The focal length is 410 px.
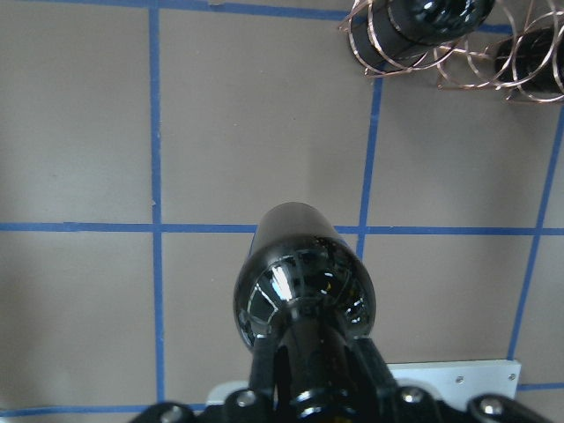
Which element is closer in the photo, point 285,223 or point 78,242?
point 285,223

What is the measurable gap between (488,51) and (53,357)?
0.630 metres

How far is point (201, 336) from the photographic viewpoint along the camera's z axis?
0.512 meters

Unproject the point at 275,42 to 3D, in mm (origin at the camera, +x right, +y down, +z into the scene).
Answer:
(-12, -178, 435)

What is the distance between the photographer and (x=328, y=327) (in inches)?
6.21

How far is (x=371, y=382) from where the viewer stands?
0.393 feet

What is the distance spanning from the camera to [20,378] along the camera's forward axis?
1.633 feet

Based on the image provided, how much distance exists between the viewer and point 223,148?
456 millimetres

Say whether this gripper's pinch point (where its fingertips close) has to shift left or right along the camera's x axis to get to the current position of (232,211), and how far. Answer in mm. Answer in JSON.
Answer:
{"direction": "left", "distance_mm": 75}

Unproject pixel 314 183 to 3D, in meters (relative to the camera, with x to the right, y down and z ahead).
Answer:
(0.032, -0.030, 0.479)

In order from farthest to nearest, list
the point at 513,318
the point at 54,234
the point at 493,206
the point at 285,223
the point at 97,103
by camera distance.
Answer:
the point at 513,318 → the point at 493,206 → the point at 54,234 → the point at 97,103 → the point at 285,223

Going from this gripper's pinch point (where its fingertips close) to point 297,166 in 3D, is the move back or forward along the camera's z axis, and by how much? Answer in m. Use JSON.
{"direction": "forward", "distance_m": 0.312}

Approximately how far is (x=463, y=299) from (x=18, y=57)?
1.946 feet

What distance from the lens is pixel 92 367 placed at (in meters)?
0.505

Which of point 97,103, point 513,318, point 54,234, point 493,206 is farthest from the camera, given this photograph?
point 513,318

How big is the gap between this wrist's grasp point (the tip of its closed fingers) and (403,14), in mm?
260

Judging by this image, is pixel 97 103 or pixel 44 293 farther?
pixel 44 293

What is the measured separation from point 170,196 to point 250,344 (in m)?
0.296

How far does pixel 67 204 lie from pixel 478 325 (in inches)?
21.41

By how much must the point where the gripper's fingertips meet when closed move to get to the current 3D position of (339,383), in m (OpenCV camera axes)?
(0.004, -0.010, -0.042)

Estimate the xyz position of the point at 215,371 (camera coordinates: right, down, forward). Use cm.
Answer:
(-9.3, 21.0, 52.7)

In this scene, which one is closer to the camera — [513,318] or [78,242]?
[78,242]

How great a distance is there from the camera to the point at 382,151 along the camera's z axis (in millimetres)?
479

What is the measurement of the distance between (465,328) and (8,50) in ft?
2.080

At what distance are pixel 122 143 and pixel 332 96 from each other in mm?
237

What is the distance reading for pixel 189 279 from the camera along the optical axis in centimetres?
49.0

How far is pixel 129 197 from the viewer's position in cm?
45.8
